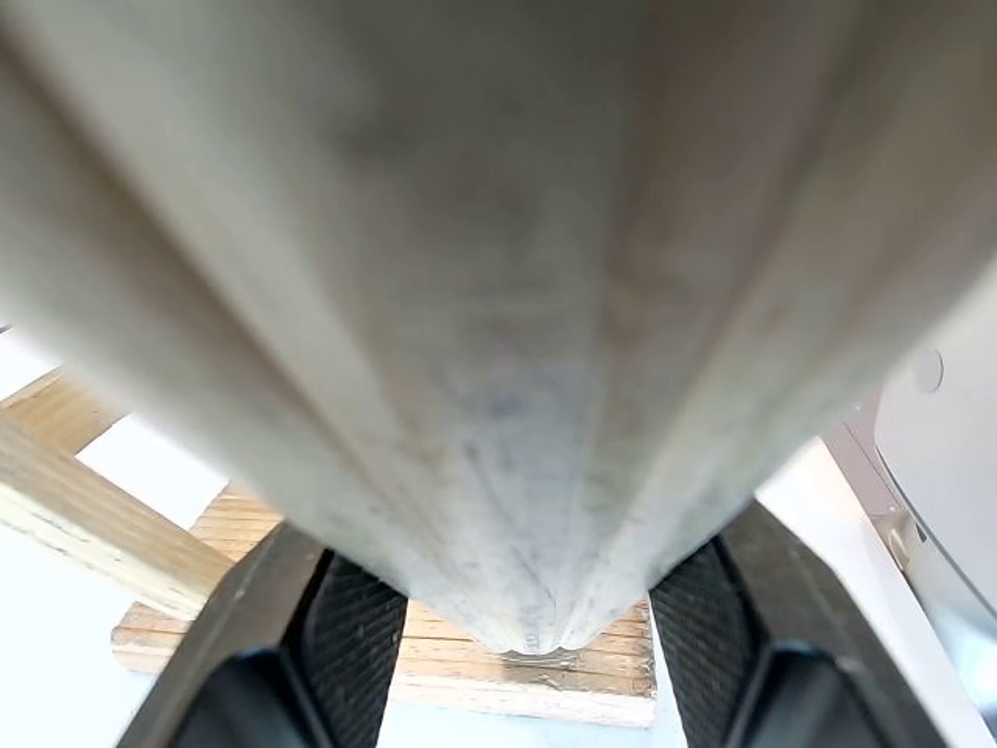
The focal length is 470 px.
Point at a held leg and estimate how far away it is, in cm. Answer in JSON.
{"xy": [499, 312], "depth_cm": 4.1}
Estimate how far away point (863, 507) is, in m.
0.266
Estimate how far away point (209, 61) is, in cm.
3.2
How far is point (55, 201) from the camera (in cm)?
3.6
